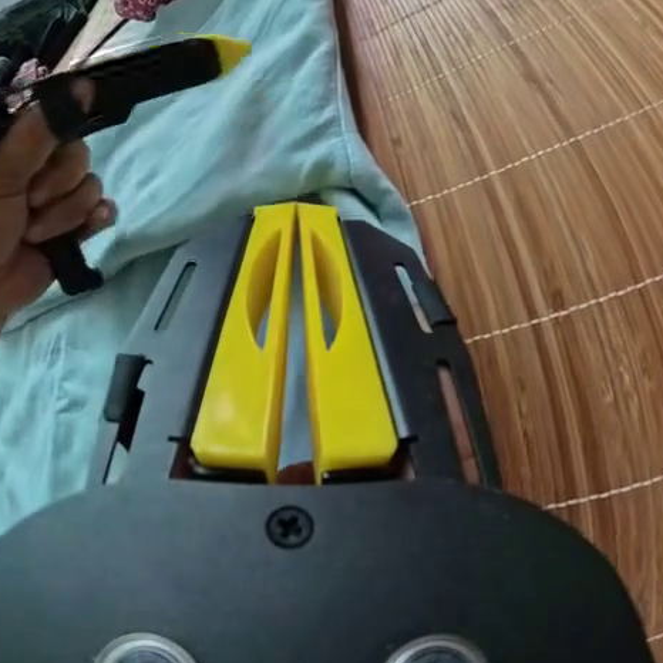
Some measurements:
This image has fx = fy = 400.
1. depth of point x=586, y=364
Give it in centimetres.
About 13.9 centimetres
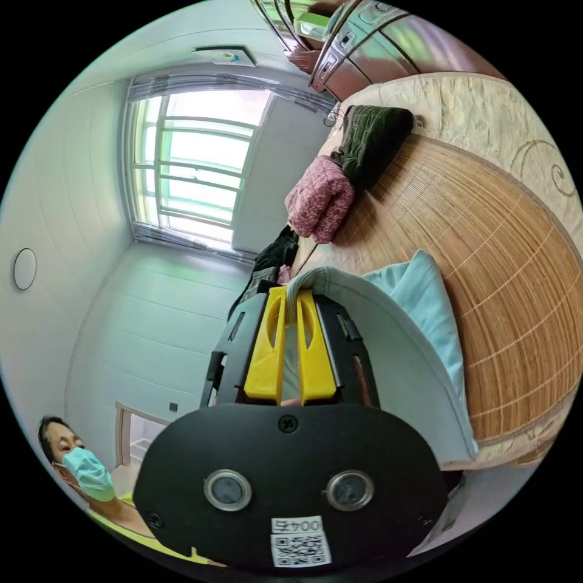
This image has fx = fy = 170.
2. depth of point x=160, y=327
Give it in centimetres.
About 201.6 centimetres
